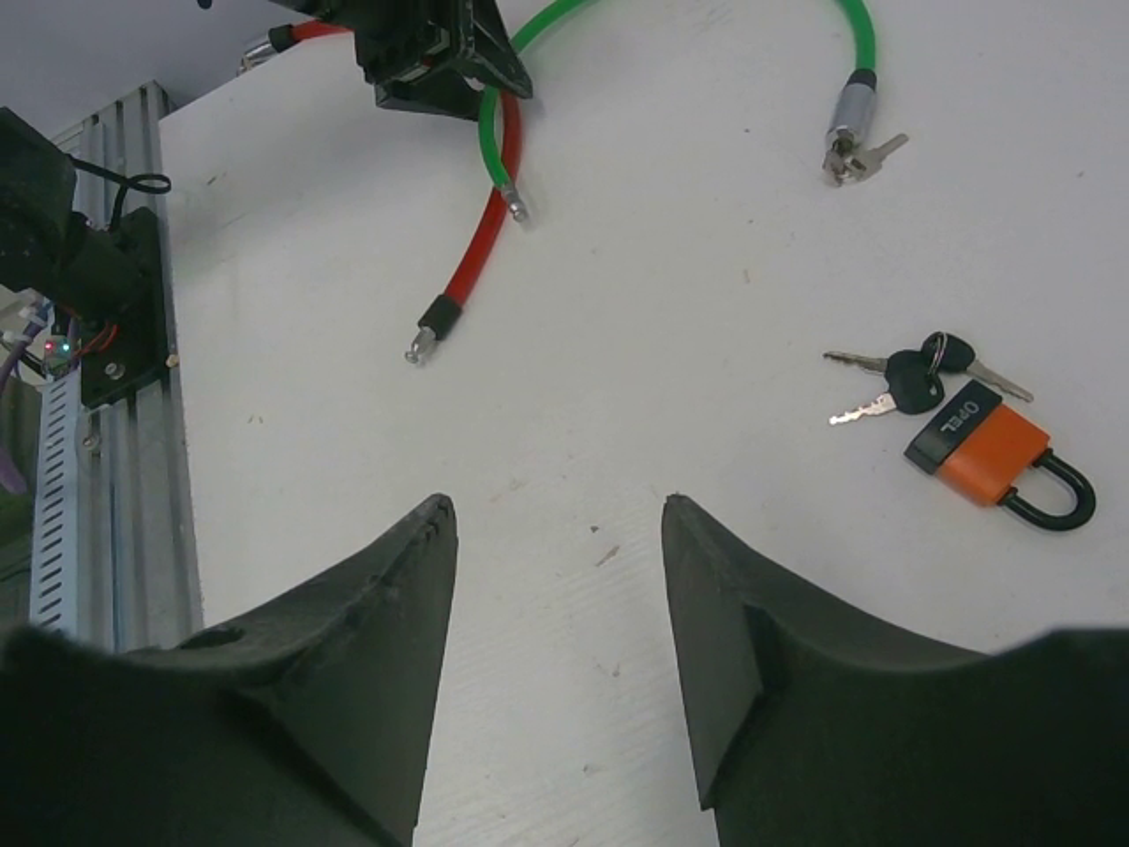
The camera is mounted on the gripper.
Compare the small key at 865,163 with the orange padlock at 978,445: which one is closer to the camera?
the orange padlock
the orange padlock at 978,445 how wide
In millimeters, please.
around 42 mm
